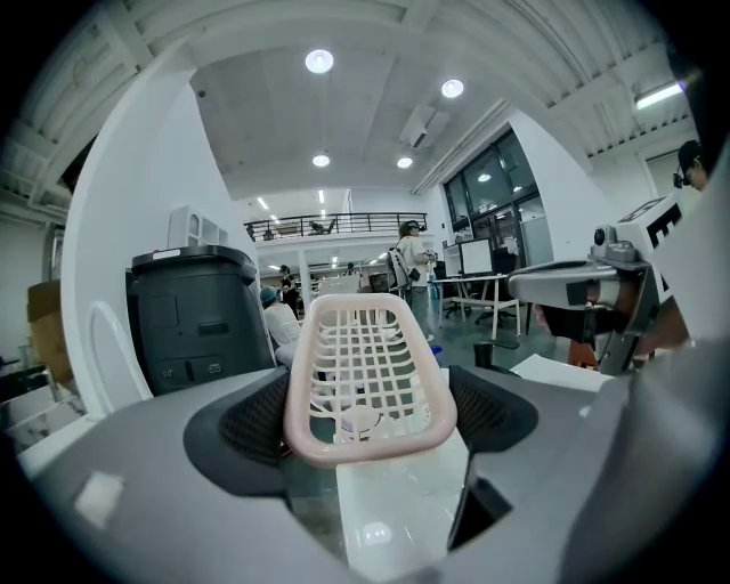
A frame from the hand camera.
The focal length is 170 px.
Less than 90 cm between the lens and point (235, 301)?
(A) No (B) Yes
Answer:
(B)
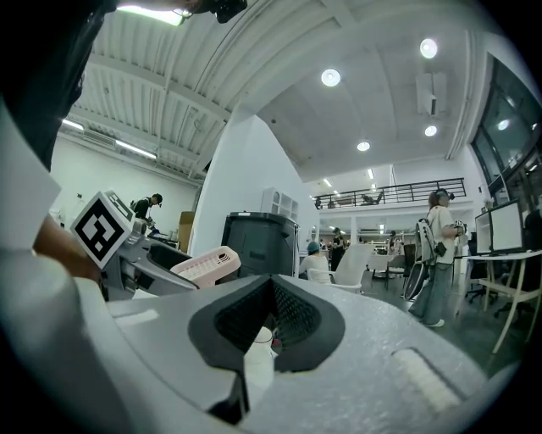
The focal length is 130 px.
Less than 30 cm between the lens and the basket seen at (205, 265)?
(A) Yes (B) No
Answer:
(A)
